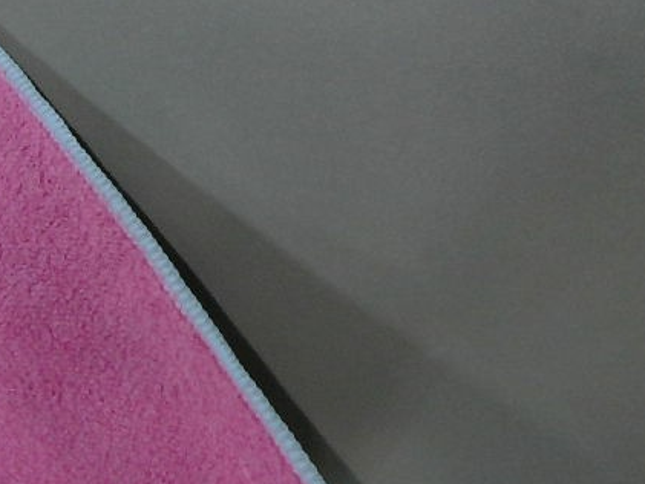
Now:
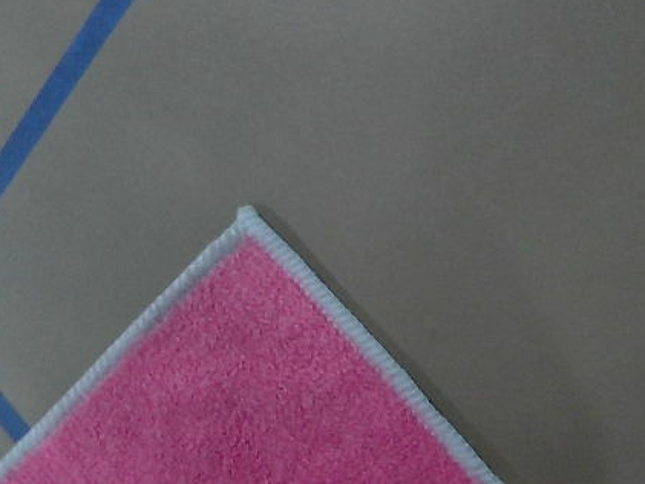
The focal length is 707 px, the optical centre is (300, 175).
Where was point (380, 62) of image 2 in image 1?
out of view
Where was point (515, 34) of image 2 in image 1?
out of view
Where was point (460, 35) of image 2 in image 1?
out of view
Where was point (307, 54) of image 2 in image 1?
out of view
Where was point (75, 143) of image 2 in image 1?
out of view
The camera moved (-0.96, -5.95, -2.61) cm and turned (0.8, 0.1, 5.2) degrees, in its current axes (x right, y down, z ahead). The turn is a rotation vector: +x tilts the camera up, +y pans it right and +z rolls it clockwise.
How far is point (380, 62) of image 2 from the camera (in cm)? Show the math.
Same point in image 1: out of view, so can't triangulate
Estimated depth ~ 20.8 cm
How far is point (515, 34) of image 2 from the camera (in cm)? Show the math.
Same point in image 1: out of view, so can't triangulate
Estimated depth ~ 19.6 cm
